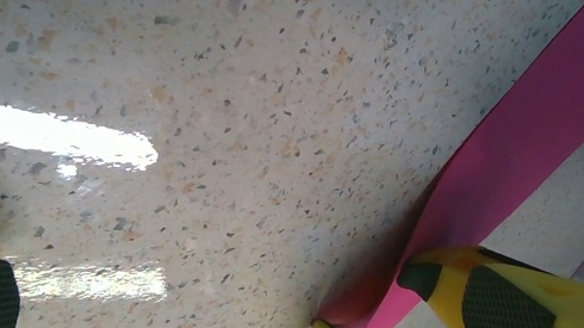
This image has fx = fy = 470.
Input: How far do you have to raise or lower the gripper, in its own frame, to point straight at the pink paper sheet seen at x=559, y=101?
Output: 2.5 cm down
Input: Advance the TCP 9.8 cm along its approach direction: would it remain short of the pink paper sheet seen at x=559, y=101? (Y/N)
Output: Y
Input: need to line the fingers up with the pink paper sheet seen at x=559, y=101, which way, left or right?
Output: right
